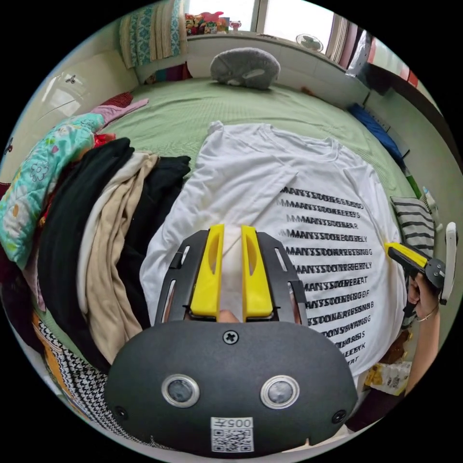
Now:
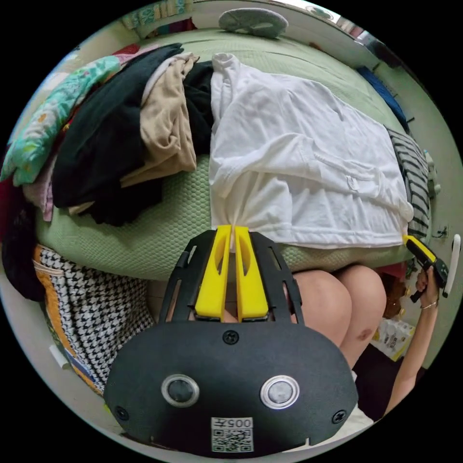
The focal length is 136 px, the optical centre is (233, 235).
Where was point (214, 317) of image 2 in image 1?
on the gripper
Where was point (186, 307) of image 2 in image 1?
on the gripper
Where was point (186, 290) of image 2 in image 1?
on the gripper
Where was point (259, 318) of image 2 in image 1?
on the gripper
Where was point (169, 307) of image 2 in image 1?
on the gripper
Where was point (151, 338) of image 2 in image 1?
on the gripper
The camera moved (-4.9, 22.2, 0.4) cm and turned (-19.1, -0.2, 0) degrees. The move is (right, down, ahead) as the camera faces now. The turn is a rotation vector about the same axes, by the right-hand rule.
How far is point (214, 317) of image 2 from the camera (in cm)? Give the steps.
Same point in image 1: it moves with the camera, so can't triangulate
Depth ≈ 6.2 cm
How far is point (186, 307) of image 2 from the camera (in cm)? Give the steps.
Same point in image 1: it moves with the camera, so can't triangulate
Depth ≈ 6.2 cm
